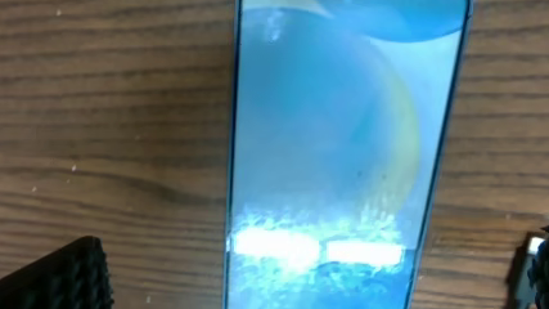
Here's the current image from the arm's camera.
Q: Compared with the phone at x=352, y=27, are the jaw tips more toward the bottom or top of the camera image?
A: bottom
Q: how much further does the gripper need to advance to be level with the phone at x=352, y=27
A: 6.1 cm
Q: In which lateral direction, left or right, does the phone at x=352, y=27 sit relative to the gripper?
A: right
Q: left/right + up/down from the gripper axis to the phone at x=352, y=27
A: right: 1.4 cm, up: 3.8 cm
